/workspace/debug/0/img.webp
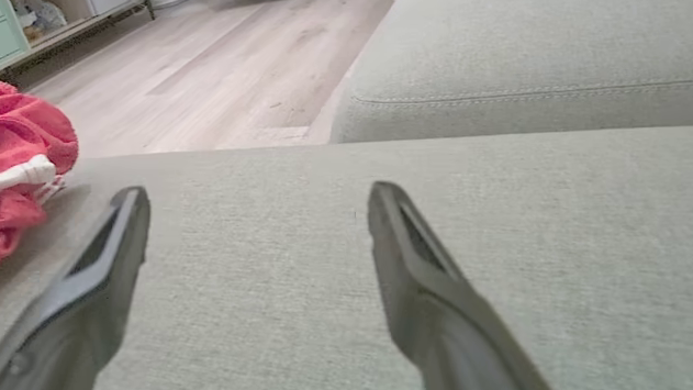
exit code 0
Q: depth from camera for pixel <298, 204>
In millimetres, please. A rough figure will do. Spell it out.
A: Three hundred thirty millimetres
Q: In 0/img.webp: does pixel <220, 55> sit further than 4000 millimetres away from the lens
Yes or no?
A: No
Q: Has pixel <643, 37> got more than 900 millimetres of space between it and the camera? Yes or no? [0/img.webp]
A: No
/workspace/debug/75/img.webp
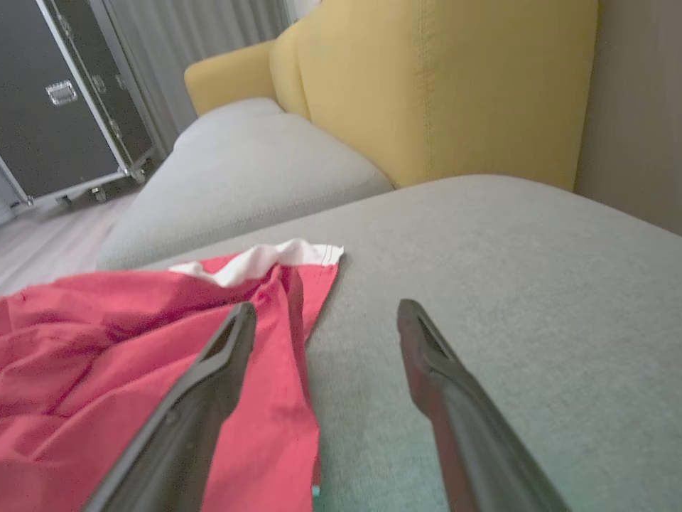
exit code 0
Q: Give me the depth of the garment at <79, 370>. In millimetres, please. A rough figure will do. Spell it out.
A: One hundred eighty-eight millimetres
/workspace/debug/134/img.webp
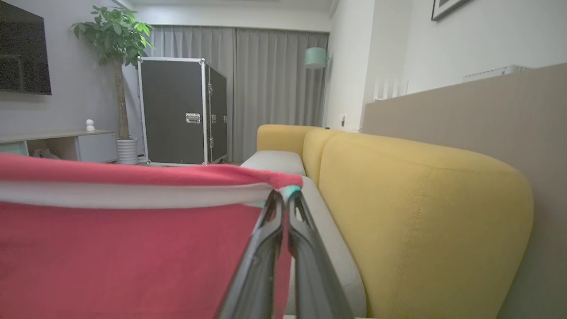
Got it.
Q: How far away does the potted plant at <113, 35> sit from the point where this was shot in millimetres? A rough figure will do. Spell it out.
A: Two thousand four hundred fifty-two millimetres
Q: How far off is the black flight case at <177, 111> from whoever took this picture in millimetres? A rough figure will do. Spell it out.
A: Two thousand three hundred fifty-four millimetres
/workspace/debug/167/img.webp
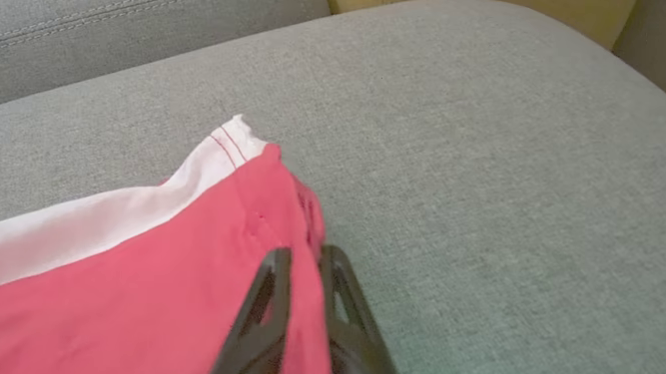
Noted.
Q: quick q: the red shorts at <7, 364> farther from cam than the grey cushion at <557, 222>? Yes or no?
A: No
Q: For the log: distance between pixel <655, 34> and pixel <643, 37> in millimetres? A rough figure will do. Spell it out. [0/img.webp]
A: Ten millimetres
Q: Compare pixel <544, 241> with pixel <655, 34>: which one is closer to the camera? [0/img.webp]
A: Pixel <544, 241>
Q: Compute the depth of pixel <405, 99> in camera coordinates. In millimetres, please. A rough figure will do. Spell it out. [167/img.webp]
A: Two hundred forty-six millimetres
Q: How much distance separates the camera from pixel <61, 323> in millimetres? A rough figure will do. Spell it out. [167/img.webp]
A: One hundred fifty-two millimetres
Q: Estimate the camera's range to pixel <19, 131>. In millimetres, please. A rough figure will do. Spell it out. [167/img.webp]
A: Two hundred forty-nine millimetres
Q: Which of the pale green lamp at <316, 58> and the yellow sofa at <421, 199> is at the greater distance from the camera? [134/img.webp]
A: The pale green lamp
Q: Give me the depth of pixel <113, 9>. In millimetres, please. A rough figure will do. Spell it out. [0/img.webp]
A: Two thousand five hundred twenty-one millimetres
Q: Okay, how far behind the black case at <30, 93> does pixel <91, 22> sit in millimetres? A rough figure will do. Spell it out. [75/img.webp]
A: Four hundred eighty-six millimetres
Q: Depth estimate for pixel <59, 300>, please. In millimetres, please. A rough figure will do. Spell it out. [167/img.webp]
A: One hundred fifty-eight millimetres
